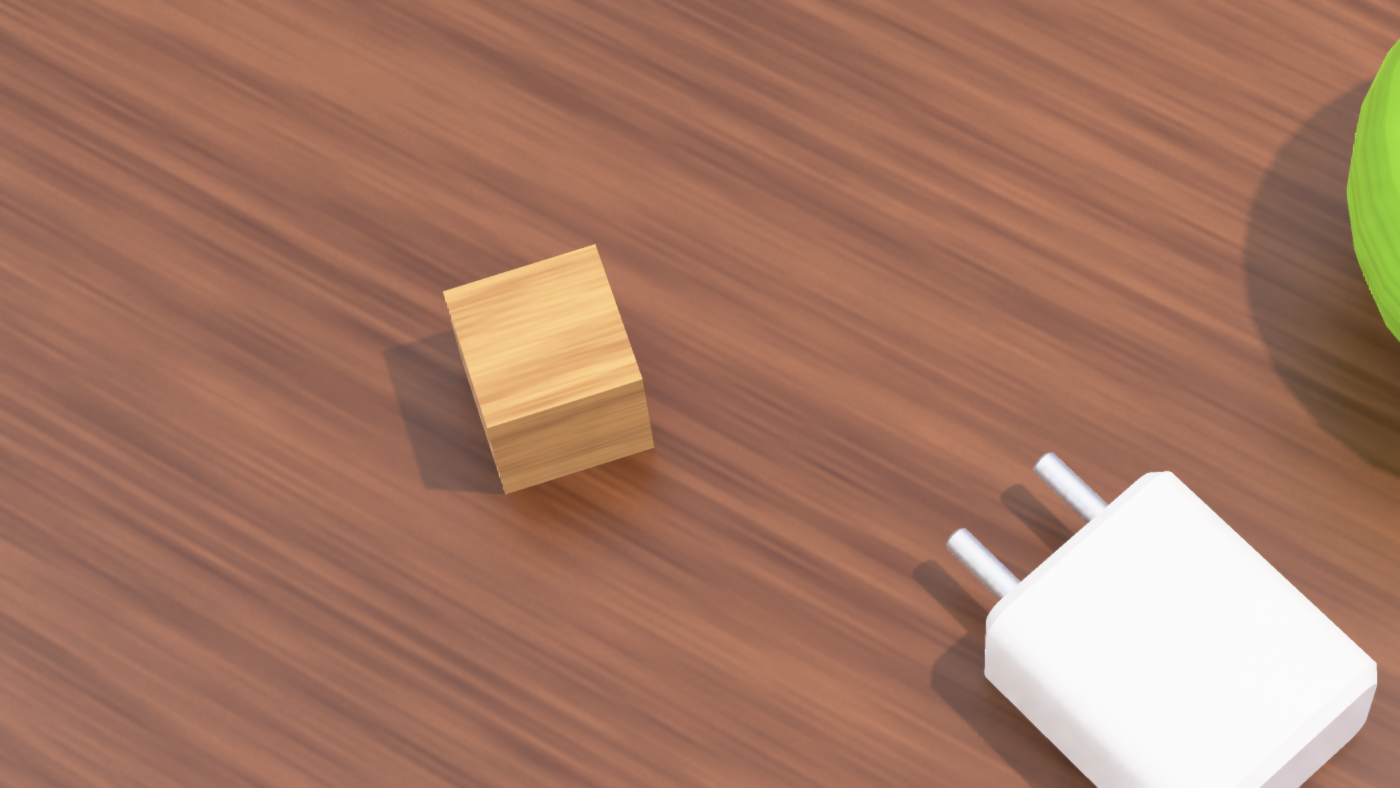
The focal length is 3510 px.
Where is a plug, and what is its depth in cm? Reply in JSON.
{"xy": [1168, 647], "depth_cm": 52.5}
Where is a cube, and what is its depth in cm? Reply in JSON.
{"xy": [550, 368], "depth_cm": 55.2}
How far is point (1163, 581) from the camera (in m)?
0.529
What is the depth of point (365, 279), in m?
0.590
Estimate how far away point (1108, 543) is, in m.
0.533
